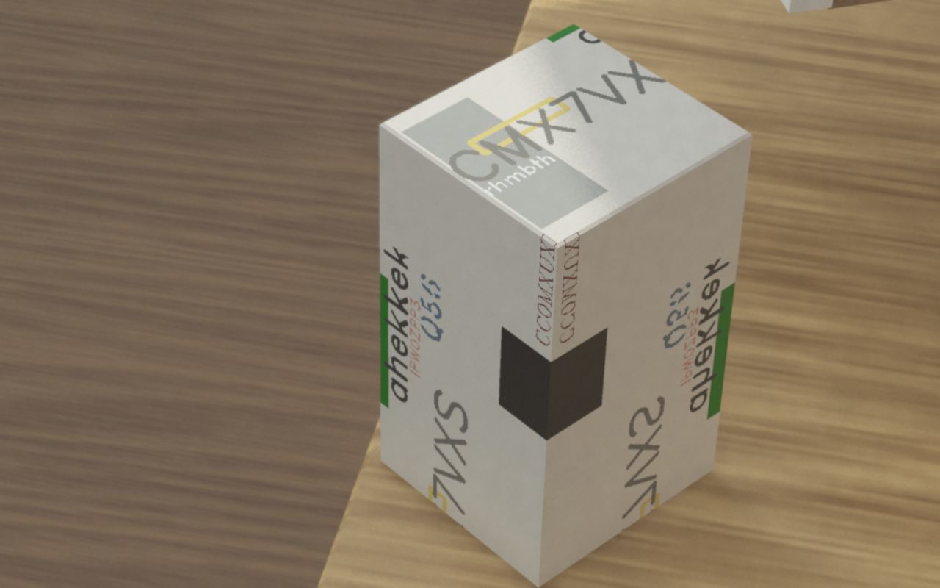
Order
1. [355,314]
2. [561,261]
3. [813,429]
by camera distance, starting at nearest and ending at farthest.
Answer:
[561,261]
[813,429]
[355,314]

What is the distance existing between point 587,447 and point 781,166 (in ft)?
0.671

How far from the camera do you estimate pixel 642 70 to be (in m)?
0.678

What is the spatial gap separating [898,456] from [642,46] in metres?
0.220

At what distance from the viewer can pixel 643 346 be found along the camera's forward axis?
67.5 centimetres

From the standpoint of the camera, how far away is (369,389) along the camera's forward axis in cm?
186.1

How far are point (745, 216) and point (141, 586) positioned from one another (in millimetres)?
958

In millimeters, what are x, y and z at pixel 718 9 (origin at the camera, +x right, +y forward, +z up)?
(92, 923, 105)

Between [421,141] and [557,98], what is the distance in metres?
0.041

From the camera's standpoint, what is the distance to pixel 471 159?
64.7 centimetres

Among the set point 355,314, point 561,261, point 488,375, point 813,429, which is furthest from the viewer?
point 355,314

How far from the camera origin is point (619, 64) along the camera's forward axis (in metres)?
0.680

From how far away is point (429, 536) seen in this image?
2.352 feet

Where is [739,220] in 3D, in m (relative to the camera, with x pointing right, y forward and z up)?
(0.073, 0.676, 0.020)

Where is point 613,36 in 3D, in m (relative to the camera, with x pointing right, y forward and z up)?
(0.052, 0.909, 0.093)

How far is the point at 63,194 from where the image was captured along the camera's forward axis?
6.660ft

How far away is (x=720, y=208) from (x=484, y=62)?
1527 mm

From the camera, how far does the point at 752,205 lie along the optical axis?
2.741 feet

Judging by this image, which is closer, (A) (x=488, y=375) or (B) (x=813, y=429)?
(A) (x=488, y=375)

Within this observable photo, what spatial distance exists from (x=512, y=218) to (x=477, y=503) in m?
0.109

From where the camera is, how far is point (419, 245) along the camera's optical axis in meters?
0.670

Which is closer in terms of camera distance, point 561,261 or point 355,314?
point 561,261

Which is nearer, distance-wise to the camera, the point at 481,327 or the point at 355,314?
the point at 481,327
